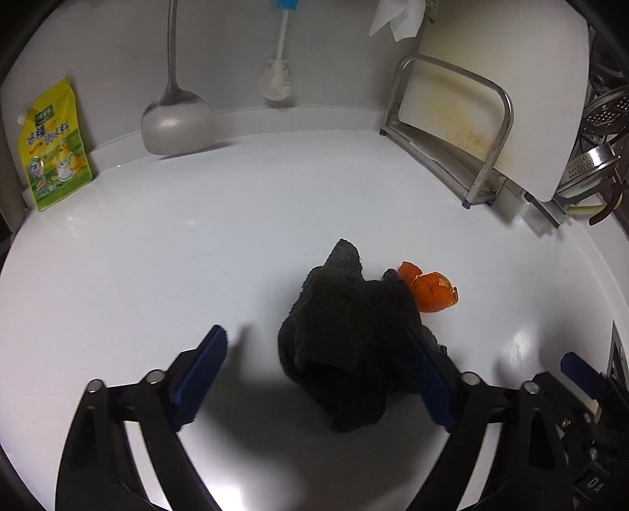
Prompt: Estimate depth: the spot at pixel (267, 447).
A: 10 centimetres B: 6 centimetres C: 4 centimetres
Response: A: 10 centimetres

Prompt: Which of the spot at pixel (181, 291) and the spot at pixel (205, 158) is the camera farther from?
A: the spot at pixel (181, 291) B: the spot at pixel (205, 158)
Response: B: the spot at pixel (205, 158)

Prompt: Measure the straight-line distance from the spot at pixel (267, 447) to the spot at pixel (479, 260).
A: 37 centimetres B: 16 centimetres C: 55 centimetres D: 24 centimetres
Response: D: 24 centimetres

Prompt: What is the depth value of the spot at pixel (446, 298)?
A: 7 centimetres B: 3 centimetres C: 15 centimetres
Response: C: 15 centimetres

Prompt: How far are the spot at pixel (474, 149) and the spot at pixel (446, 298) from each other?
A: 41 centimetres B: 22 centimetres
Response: B: 22 centimetres

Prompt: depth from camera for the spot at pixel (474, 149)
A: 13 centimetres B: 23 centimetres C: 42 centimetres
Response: B: 23 centimetres

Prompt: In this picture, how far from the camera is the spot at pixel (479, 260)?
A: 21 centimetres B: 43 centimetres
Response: A: 21 centimetres

